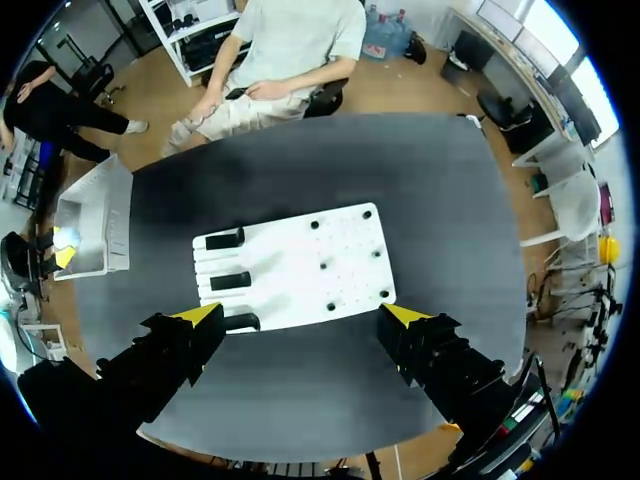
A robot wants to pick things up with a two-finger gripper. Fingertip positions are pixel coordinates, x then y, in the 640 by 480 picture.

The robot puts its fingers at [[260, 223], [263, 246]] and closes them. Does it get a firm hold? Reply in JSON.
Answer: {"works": false, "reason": "misses"}

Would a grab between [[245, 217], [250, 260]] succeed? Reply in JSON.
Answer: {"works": true}

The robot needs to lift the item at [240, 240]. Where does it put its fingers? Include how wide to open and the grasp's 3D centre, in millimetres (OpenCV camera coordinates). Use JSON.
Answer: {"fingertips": [[227, 228], [230, 255]], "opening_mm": 41, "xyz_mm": [-119, 13, 301]}

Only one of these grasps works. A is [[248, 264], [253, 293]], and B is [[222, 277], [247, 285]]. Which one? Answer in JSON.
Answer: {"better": "A", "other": "too_narrow"}

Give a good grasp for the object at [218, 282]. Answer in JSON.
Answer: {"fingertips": [[232, 267], [237, 295]]}

